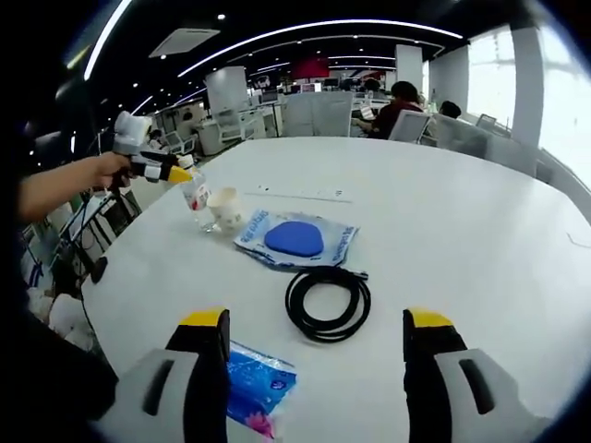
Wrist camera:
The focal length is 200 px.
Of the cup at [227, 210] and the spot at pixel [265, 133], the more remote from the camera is the spot at pixel [265, 133].
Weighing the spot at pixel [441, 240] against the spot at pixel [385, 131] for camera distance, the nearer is the spot at pixel [441, 240].
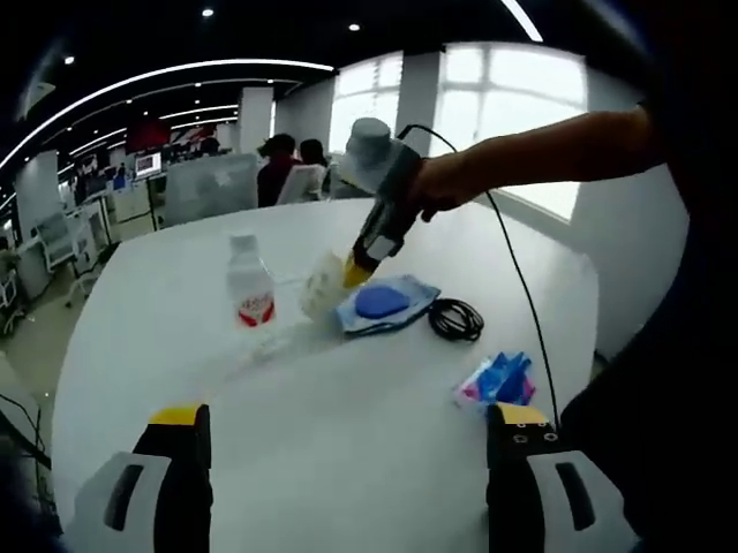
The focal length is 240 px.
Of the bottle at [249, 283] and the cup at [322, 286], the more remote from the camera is the cup.
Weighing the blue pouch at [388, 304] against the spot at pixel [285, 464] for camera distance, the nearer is the spot at pixel [285, 464].
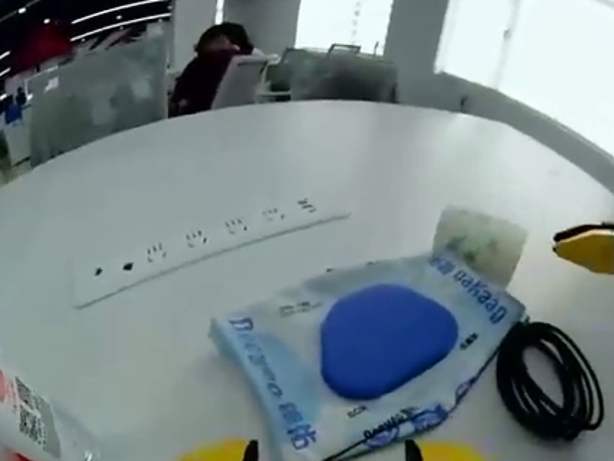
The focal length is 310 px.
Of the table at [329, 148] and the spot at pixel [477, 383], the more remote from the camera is the table at [329, 148].
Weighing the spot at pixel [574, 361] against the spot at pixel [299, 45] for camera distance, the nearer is the spot at pixel [574, 361].
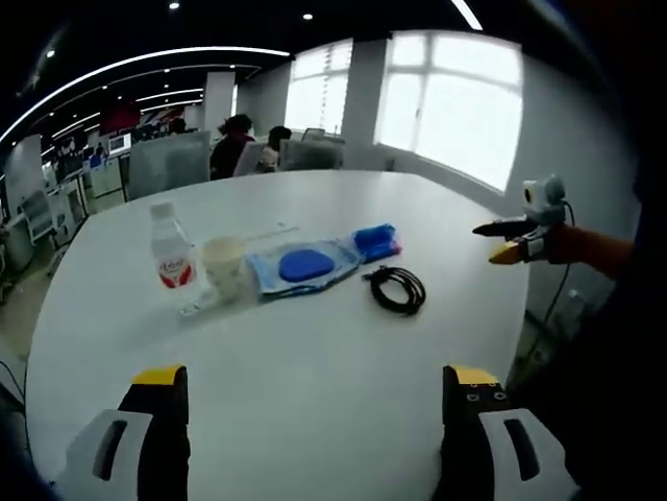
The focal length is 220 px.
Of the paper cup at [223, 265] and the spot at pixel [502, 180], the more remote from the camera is the spot at pixel [502, 180].
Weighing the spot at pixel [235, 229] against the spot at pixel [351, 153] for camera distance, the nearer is the spot at pixel [235, 229].
